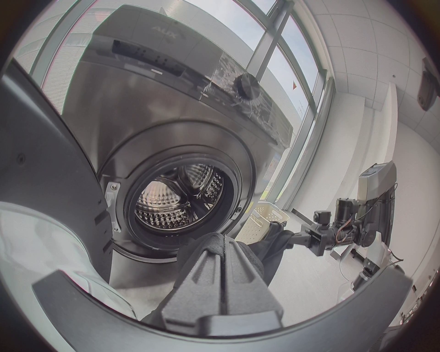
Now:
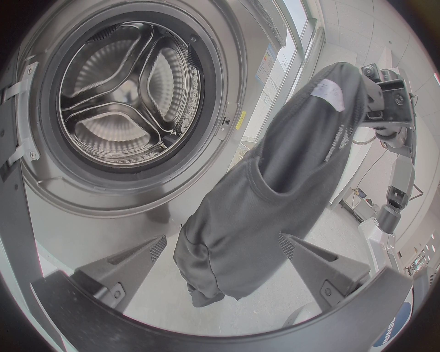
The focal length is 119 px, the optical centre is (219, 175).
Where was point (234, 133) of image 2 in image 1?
[243, 215]
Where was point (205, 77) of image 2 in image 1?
[227, 185]
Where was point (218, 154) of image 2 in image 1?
[230, 228]
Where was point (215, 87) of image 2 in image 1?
[233, 194]
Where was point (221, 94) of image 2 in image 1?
[236, 197]
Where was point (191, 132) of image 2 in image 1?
[214, 213]
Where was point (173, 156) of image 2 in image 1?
[199, 227]
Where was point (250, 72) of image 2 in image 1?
[258, 178]
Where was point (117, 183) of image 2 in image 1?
[165, 246]
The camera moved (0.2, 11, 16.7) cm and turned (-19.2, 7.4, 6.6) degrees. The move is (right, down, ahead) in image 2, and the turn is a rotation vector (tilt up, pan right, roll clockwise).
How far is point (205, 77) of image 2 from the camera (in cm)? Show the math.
Match in image 1: (227, 185)
Lens distortion: too large to triangulate
Estimated depth ≈ 20.3 cm
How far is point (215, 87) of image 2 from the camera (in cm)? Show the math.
Match in image 1: (233, 194)
Lens distortion: too large to triangulate
Estimated depth ≈ 20.9 cm
